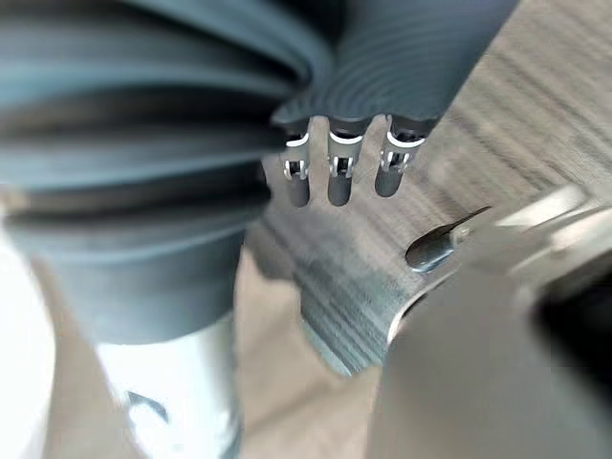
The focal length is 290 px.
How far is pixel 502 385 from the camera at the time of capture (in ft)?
0.30

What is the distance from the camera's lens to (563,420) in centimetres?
7.5

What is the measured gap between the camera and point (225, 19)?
0.141 feet

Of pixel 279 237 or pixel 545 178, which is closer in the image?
pixel 545 178

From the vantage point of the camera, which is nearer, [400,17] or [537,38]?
[400,17]

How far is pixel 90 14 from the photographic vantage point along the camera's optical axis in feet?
0.12

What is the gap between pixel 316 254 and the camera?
2.005 feet

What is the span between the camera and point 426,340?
4.90 inches

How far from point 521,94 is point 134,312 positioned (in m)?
0.64

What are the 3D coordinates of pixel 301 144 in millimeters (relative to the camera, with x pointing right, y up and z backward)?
(2, 43, -130)

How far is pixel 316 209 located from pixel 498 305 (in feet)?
1.66

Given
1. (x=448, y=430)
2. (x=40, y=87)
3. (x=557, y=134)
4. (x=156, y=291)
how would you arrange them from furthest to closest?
(x=557, y=134), (x=448, y=430), (x=156, y=291), (x=40, y=87)

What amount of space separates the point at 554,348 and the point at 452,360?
0.103ft

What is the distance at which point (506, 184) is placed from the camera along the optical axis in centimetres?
48.8

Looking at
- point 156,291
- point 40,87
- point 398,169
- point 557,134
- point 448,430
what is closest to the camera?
point 40,87

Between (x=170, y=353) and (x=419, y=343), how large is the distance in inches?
3.99

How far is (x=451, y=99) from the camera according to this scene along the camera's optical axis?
3.48 inches

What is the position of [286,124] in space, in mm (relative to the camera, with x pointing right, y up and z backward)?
(-4, 38, -93)

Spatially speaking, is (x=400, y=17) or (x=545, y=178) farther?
(x=545, y=178)

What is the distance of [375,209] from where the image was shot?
0.57m

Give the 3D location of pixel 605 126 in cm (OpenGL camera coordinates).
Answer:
(48.0, 17.9, -43.8)

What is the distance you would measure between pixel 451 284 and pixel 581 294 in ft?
0.17

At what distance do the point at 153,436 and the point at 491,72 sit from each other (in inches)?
25.68
